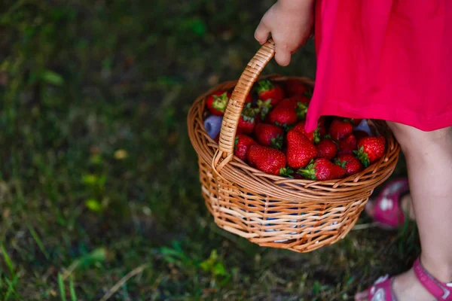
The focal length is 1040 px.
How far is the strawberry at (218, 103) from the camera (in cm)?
118.3
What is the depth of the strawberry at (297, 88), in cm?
122.8
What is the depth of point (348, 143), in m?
1.144
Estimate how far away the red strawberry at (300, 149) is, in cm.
110.6
